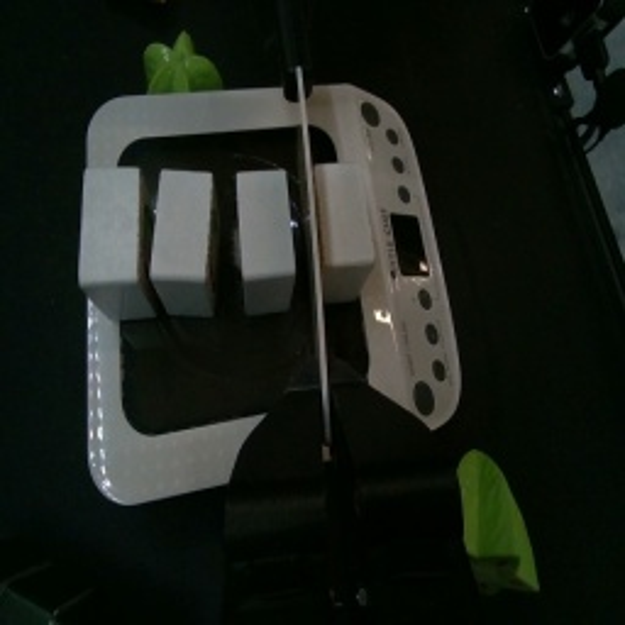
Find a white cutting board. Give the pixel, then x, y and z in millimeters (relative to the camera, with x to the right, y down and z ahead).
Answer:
(391, 245), at (41, -27, 198)

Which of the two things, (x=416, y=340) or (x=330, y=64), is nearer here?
(x=416, y=340)

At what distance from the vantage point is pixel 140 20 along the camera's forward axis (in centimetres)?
24.0

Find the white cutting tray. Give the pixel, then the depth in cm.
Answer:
(386, 338), 18.6 cm

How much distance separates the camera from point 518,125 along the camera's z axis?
10.32 inches

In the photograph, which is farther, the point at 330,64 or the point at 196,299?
the point at 330,64

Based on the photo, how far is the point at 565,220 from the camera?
0.825 ft

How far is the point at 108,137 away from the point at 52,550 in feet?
0.497

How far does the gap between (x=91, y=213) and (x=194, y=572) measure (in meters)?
0.129

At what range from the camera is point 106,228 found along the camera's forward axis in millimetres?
143

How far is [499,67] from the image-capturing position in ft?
0.887

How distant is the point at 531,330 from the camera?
0.231 m

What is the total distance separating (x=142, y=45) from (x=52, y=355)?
151 mm

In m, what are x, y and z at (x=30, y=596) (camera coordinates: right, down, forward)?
(-0.105, 0.079, 0.141)

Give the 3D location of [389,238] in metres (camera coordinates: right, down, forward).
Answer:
(0.039, -0.030, 0.198)

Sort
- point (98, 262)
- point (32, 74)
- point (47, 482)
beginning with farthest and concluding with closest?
point (32, 74), point (47, 482), point (98, 262)

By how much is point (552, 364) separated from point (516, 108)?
136 millimetres

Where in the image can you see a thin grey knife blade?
(316,269)

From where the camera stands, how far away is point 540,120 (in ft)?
0.871

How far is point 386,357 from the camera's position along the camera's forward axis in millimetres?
184
